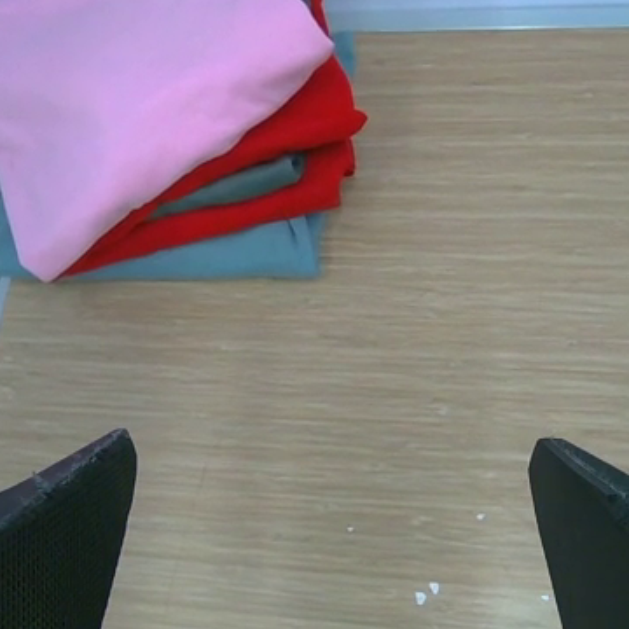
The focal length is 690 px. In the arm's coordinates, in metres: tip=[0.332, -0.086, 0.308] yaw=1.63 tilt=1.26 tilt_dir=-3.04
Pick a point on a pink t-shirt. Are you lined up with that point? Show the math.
Pink t-shirt: at (126, 76)
Spot straight below the gripper: (402, 573)
Gap right in the image ≈ -0.151 m
Gap up in the image ≈ 0.275 m
Image right, in the arm's axes = (cos(yaw), sin(yaw)) = (cos(1.63), sin(1.63)) = (-0.059, 0.998)
Image up, in the arm's axes = (-sin(yaw), cos(yaw)) = (-0.998, -0.059)
Move = gap right · image right + gap up · image up = -0.151 · (-0.059, 0.998) + 0.275 · (-0.998, -0.059) = (-0.266, -0.167) m
Target = tip + move = (0.332, -0.086) + (-0.266, -0.167) = (0.066, -0.253) m
Distance to move = √((-0.266)² + (-0.167)²) = 0.314 m
Lined up (within 0.02 m)? 0.314 ≥ 0.02, so no
